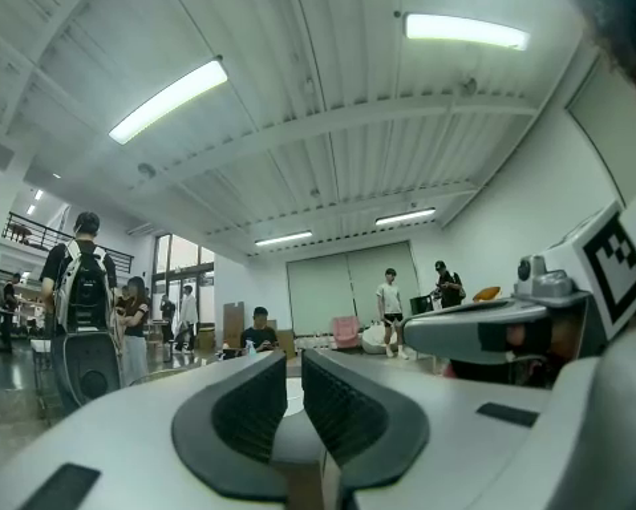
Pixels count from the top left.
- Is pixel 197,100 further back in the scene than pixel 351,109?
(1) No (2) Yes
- (1) No
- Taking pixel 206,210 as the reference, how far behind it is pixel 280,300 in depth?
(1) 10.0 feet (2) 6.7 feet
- (2) 6.7 feet
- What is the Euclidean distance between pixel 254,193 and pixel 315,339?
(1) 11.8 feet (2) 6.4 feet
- (1) 11.8 feet
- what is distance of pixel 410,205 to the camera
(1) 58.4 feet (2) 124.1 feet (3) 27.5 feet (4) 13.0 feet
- (4) 13.0 feet
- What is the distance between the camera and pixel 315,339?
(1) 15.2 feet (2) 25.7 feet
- (1) 15.2 feet
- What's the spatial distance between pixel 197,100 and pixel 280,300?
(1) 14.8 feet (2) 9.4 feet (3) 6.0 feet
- (1) 14.8 feet
